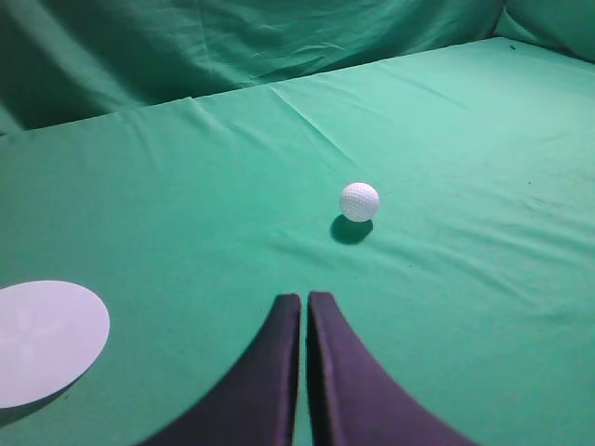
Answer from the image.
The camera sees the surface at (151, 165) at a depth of 573 mm.
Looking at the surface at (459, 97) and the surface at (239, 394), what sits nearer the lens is the surface at (239, 394).
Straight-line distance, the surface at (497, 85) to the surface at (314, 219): 465 mm.
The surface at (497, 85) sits 753 mm from the camera.
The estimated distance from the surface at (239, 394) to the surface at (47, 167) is 590 mm.
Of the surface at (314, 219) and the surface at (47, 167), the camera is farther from the surface at (47, 167).
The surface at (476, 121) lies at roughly 652 mm from the camera.
